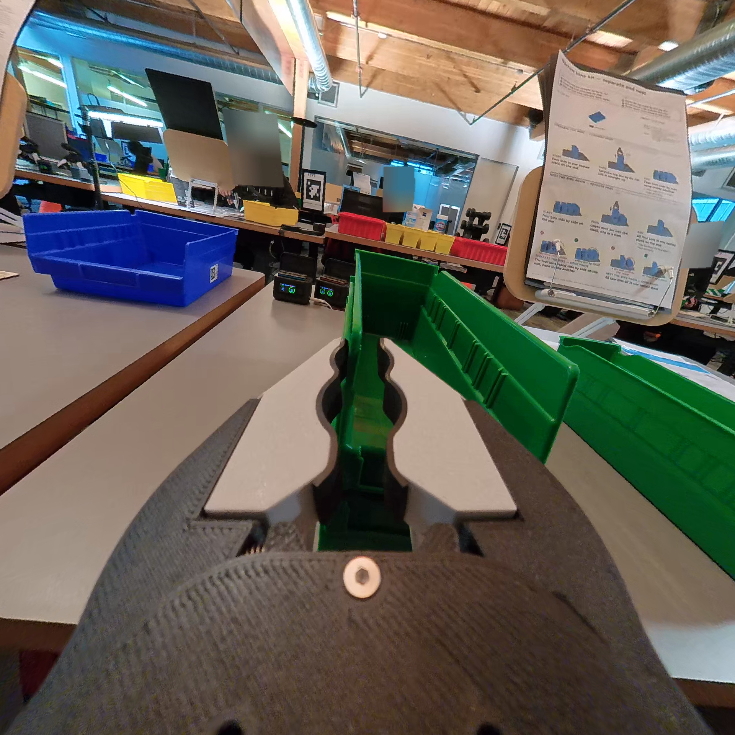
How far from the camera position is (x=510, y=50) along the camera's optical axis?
167.33 inches

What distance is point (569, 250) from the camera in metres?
0.539

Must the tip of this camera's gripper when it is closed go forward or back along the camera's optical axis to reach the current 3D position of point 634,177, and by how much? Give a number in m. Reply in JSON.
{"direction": "forward", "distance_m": 0.401}

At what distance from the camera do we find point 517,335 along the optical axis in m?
0.185

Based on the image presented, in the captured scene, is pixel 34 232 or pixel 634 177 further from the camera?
pixel 634 177

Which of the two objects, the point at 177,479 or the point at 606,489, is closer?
the point at 177,479

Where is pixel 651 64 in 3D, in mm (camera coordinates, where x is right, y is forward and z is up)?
(2987, 3241, 3188)

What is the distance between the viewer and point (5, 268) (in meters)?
0.507

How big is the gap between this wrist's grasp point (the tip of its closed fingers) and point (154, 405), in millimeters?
260

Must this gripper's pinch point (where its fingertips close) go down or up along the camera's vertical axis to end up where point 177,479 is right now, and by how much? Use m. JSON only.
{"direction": "down", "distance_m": 0.040}

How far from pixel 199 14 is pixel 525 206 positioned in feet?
23.659

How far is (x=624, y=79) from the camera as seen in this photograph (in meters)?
0.596

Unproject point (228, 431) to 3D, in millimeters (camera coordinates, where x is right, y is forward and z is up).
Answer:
(-37, 83, -17)

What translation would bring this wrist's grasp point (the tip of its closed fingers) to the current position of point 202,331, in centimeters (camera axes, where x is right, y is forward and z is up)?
(-26.7, 34.5, 4.3)

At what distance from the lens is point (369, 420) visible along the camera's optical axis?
0.250 metres

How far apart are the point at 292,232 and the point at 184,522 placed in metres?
1.879

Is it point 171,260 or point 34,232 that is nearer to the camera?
point 34,232

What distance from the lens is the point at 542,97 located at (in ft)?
1.894

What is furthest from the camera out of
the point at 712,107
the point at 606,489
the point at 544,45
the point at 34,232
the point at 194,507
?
the point at 712,107

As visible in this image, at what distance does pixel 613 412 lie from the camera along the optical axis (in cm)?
36.0

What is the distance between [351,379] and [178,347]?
1.273 ft

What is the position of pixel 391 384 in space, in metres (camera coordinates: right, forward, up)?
(0.008, 0.102, -0.006)

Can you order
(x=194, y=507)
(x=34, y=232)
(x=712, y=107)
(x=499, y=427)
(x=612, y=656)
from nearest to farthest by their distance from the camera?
1. (x=612, y=656)
2. (x=194, y=507)
3. (x=499, y=427)
4. (x=34, y=232)
5. (x=712, y=107)

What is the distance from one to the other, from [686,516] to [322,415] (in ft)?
1.254

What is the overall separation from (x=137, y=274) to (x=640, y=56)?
21.510 feet

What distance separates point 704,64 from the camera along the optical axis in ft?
9.190

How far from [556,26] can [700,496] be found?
630.5 centimetres
